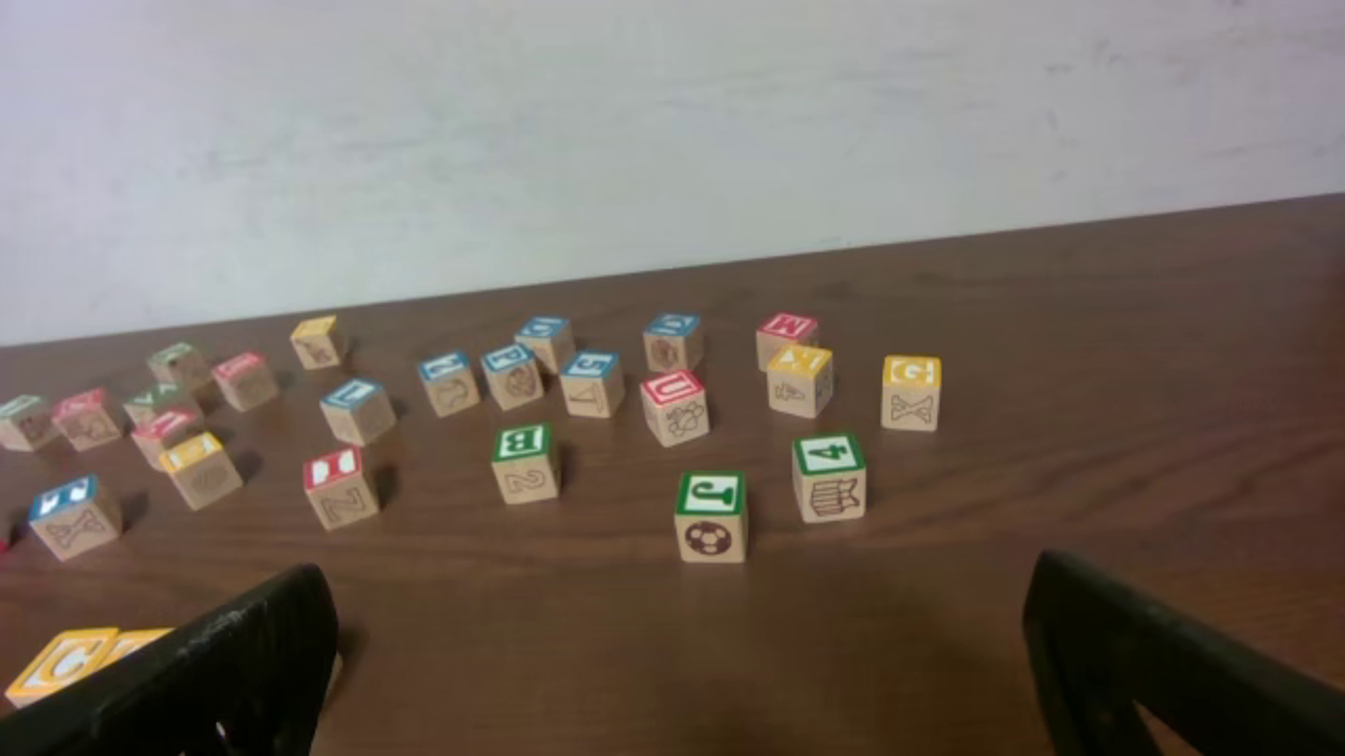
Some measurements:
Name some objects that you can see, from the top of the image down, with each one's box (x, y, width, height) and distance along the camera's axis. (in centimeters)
- wooden alphabet block: [643, 313, 61, 59], 44.9 cm
- wooden alphabet block: [757, 313, 63, 59], 43.5 cm
- wooden alphabet block: [290, 315, 59, 55], 53.4 cm
- wooden alphabet block: [515, 317, 61, 59], 47.1 cm
- wooden alphabet block: [147, 342, 65, 51], 53.3 cm
- wooden alphabet block: [767, 344, 67, 74], 39.4 cm
- wooden alphabet block: [483, 344, 61, 66], 44.8 cm
- wooden alphabet block: [561, 351, 65, 67], 42.0 cm
- wooden alphabet block: [420, 351, 61, 67], 45.1 cm
- wooden alphabet block: [212, 351, 68, 61], 49.6 cm
- wooden alphabet block: [881, 355, 61, 75], 37.4 cm
- wooden alphabet block: [641, 370, 69, 77], 38.8 cm
- wooden alphabet block: [53, 388, 69, 64], 47.8 cm
- wooden alphabet block: [132, 410, 72, 60], 43.8 cm
- wooden alphabet block: [492, 424, 69, 80], 36.1 cm
- wooden alphabet block: [160, 433, 84, 77], 40.0 cm
- wooden alphabet block: [305, 447, 73, 84], 36.4 cm
- wooden alphabet block: [675, 472, 73, 91], 30.6 cm
- wooden alphabet block: [29, 475, 93, 86], 37.7 cm

